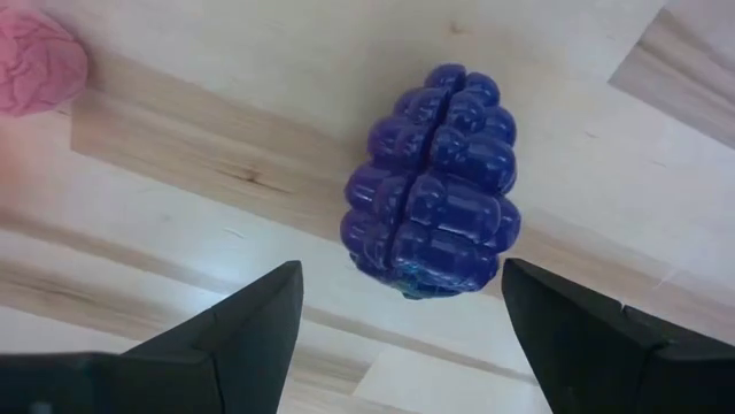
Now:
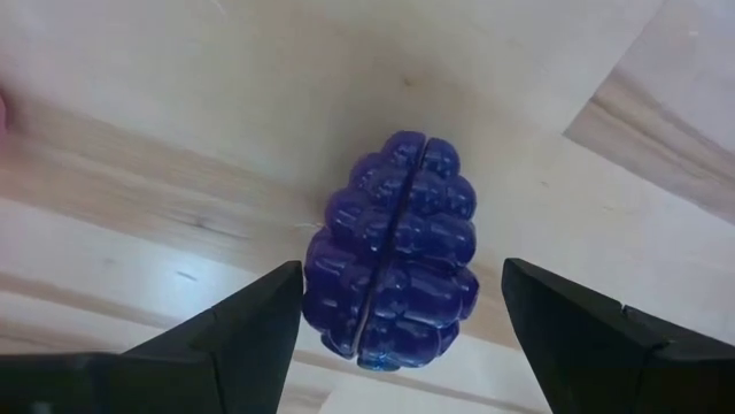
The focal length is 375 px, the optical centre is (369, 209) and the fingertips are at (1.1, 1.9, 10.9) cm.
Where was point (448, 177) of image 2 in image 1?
[488, 107]
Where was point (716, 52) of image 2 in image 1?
out of view
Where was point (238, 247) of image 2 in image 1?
[285, 203]
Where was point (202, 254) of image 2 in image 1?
[252, 211]
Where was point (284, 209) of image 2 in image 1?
[328, 162]
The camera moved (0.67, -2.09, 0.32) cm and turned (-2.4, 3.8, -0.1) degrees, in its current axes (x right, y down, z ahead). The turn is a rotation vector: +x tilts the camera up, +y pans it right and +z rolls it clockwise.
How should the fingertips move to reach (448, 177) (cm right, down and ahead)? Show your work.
Match in image 1: (488, 107)
Lens distortion: small
Without the rotation = (488, 107) rotated by (2.4, -3.8, 0.1) degrees = (463, 92)
Shift in y = 92 − 177 = -85 px
Pixels from centre = 92 − 209 = -117 px
Depth = (focal length × move down − pixels from centre × move ahead) / shift = (375 × (-2.09) − (-117) × 0.32) / (-85) = (-783.75 − (-37.44)) / (-85) = -746.31 / (-85) = 8.8 cm
Right of the camera = (x − centre x) × depth / focal length = (448 − 369) × 8.8 / 375 = 1.9 cm
Down from the camera = (y − centre y) × depth / focal length = (177 − 209) × 8.8 / 375 = -0.8 cm
From the fingertips = (right, down, depth) − fingertips = (1.9, -0.8, 8.8) − (1.1, 1.9, 10.9) = (0.8, -2.7, -2.1) cm
Between the fingers? no
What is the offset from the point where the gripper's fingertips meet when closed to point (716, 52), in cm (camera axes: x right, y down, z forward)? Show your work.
Match in image 1: out of view, so can't triangulate
Depth by eye ≈ 10.3 cm
Right of the camera = (x − centre x) × depth / focal length = (716 − 369) × 10.3 / 375 = 9.5 cm
Down from the camera = (y − centre y) × depth / focal length = (52 − 209) × 10.3 / 375 = -4.3 cm
From the fingertips = (right, down, depth) − fingertips = (9.5, -4.3, 10.3) − (1.1, 1.9, 10.9) = (8.4, -6.2, -0.6) cm
Between the fingers? no
